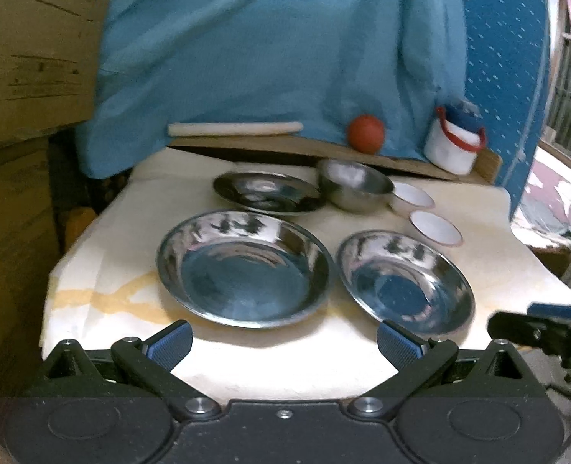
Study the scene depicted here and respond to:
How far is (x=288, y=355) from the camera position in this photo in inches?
8.47

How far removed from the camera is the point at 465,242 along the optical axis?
43.3 cm

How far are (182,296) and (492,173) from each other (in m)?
0.683

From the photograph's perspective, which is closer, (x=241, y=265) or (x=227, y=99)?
(x=241, y=265)

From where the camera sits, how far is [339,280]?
0.295m

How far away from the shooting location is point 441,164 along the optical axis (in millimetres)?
527

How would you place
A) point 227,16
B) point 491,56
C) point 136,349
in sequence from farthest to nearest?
1. point 491,56
2. point 227,16
3. point 136,349

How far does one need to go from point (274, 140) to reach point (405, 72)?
0.913ft

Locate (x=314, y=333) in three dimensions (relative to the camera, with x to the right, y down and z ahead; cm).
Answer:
(2.5, 8.7, 23.7)

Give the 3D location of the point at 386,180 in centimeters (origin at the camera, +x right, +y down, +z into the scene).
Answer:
(16.7, -8.7, 45.4)

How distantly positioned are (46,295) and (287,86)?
48.0 cm

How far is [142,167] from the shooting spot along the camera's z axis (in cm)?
40.6

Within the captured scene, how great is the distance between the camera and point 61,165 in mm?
256

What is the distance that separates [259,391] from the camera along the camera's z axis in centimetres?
18.5

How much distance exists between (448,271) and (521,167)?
568mm

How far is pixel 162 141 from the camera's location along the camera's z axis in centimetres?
40.1

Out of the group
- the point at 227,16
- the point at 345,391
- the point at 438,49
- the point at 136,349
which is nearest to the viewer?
the point at 136,349

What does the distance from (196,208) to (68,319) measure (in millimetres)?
229

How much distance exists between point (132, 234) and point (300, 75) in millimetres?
389

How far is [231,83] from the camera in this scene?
1.416ft

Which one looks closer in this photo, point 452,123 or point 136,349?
point 136,349

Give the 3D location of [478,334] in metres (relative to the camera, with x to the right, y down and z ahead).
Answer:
(0.218, 0.112, 0.256)
